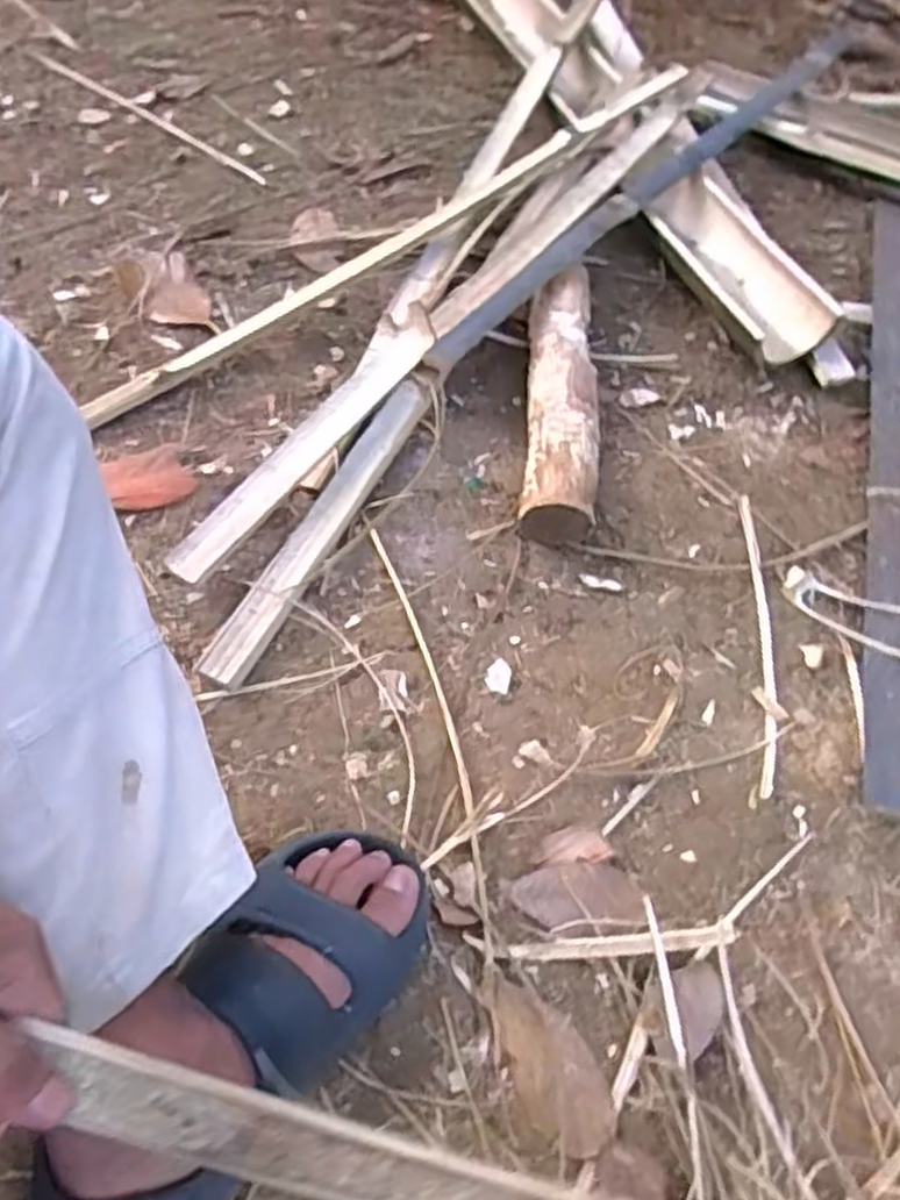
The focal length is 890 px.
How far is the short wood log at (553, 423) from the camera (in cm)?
81.6
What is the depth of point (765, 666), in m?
0.71
